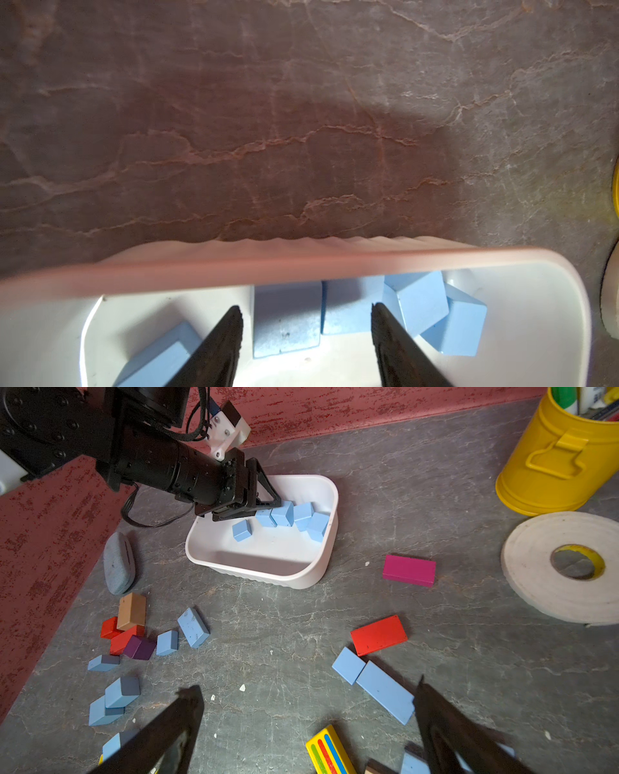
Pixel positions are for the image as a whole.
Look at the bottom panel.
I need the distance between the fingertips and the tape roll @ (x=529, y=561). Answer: 11.9 inches
